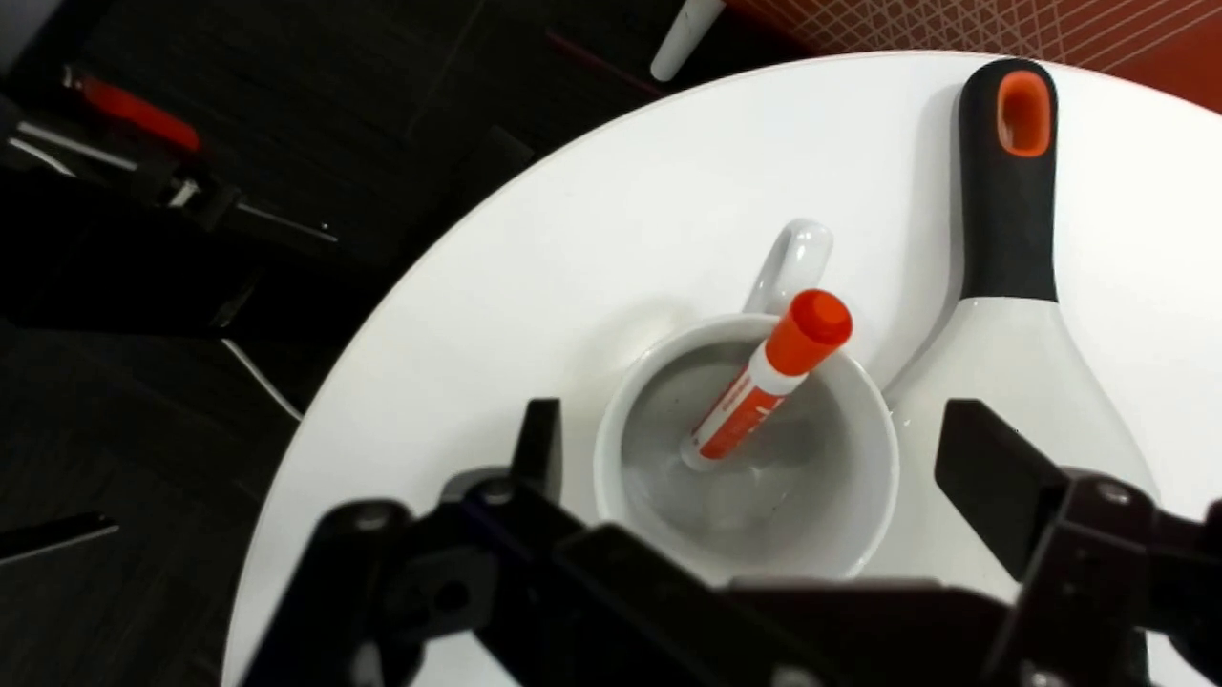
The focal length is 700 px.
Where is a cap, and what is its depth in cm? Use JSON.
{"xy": [812, 332], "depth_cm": 16.2}
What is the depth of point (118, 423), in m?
0.999
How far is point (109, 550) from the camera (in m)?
0.998
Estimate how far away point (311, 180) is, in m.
1.056
